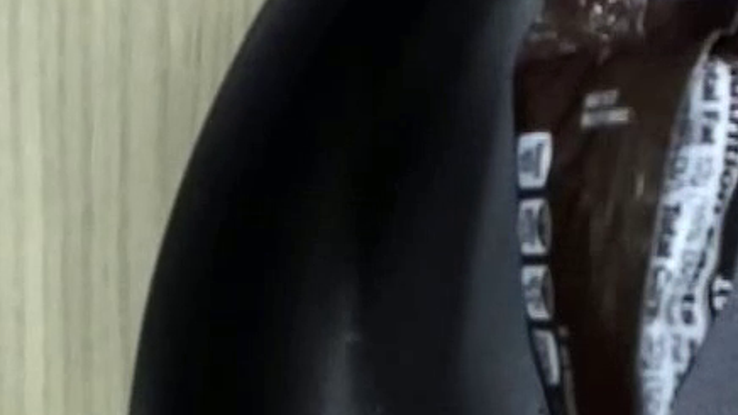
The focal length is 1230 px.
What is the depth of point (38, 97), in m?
0.217
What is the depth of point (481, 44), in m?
0.209
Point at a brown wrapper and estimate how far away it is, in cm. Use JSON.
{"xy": [647, 85], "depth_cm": 14.1}
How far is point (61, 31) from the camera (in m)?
0.214
